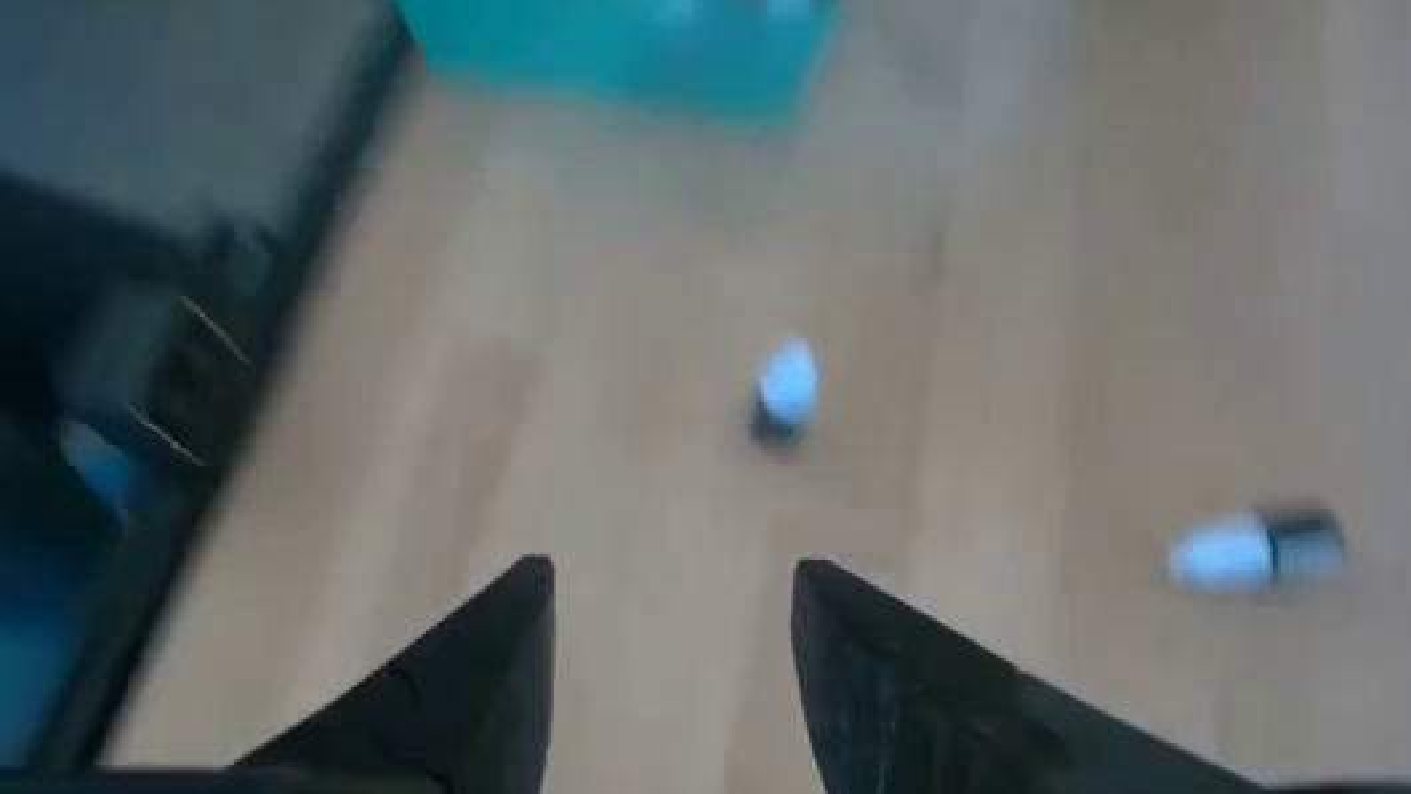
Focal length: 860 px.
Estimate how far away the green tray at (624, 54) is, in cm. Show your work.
Real size ≈ 16.3 cm
Edge pixels: (427, 58), (818, 58)
Size in pixels = 818 − 427 = 391 px
Depth = focal length × real size / size in pixels = 860 × 16.3 / 391 = 35.9 cm
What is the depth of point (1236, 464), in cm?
28.9
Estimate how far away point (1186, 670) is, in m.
0.263
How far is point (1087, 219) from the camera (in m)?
0.332
